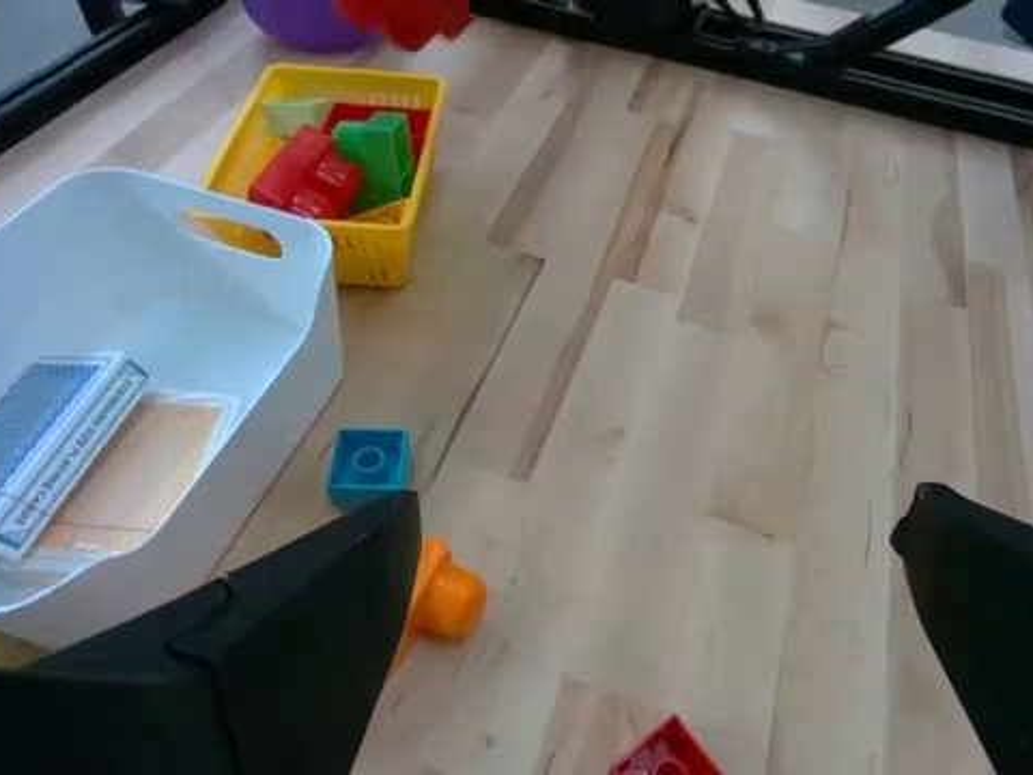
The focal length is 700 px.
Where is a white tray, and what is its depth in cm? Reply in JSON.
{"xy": [89, 278], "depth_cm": 34.4}
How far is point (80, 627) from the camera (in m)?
0.24
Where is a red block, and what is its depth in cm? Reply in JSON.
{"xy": [295, 160], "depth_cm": 37.2}
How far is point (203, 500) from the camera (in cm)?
26.9
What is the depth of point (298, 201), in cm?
36.4
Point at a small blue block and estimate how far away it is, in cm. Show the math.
Location: (371, 453)
Edges: (330, 469), (407, 469)
Size in pixels = 407 − 330 = 77 px
Physical size ≈ 3.4 cm
Depth = focal length × physical size ÷ size in pixels = 700 × 3.4 ÷ 77 = 30.9 cm
